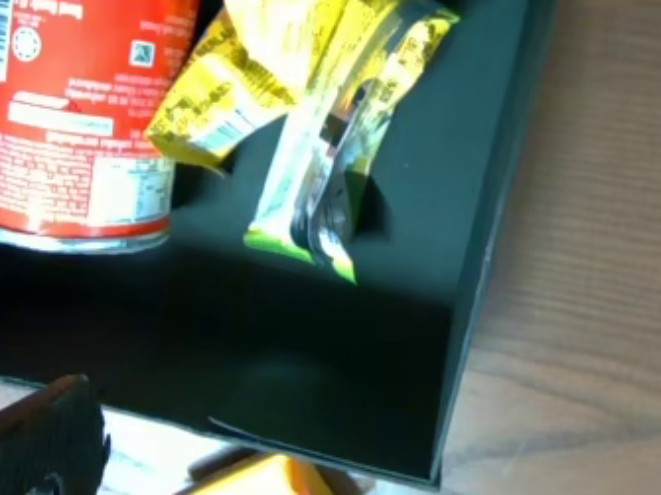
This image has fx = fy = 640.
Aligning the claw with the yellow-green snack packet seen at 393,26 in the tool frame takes 0.4 centimeters left and 2.9 centimeters up.
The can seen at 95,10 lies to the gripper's left.
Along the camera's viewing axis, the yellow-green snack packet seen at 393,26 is 23.0 centimeters out.
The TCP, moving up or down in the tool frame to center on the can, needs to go 3.8 centimeters up.
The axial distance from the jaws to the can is 13.6 centimeters.
